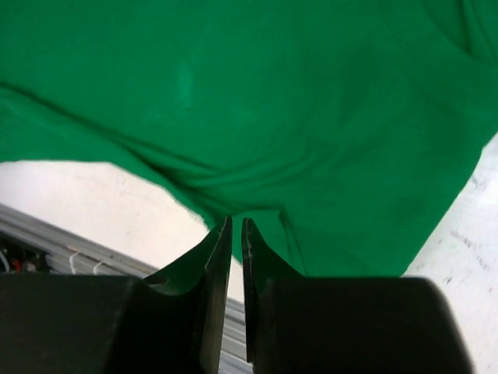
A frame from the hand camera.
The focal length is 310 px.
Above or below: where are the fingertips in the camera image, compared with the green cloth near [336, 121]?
Below.
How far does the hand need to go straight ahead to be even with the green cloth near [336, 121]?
9.5 cm.
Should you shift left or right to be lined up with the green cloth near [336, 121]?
Right.
